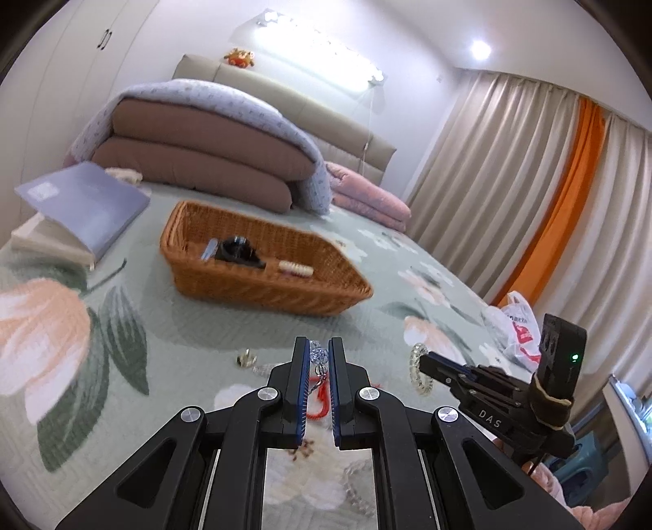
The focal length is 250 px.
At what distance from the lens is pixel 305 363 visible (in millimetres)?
101

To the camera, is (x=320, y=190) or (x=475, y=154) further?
(x=475, y=154)

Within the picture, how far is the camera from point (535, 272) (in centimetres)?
126.2

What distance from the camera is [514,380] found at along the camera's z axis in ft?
0.611

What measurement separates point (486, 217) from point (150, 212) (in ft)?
6.884

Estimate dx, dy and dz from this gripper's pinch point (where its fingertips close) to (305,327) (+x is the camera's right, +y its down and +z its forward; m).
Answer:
(-0.020, 0.029, 0.196)

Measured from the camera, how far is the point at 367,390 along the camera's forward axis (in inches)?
3.17

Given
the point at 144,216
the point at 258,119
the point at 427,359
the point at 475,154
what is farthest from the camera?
the point at 475,154

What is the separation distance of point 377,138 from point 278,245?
192.1 cm

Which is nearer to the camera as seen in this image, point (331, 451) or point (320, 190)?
point (331, 451)

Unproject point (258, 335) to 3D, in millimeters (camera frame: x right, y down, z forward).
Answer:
(-71, 64, 275)

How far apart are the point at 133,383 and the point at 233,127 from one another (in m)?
0.638

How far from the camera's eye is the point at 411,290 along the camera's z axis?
668 millimetres

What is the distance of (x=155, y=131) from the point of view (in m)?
0.444

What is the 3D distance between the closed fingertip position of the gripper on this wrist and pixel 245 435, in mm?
75

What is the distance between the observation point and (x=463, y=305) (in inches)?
32.80

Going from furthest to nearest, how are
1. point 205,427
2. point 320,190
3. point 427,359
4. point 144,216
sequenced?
point 320,190 → point 144,216 → point 427,359 → point 205,427

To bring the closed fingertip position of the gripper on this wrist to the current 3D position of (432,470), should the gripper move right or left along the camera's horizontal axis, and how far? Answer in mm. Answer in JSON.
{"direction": "right", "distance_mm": 34}

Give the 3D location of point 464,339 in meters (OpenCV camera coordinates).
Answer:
(0.364, 0.152, 0.551)

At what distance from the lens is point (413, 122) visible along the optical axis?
201.0cm

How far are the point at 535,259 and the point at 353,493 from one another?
1.885m

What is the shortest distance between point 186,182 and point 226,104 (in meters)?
0.233

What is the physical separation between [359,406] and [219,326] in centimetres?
22.0

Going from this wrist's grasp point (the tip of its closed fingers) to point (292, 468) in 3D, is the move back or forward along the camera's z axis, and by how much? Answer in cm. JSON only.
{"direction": "forward", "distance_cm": 2.8}

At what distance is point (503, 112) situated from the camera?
144.1 centimetres

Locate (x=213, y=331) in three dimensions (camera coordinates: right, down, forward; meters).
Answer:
(-0.115, 0.056, 0.248)

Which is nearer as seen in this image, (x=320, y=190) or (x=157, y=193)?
(x=157, y=193)
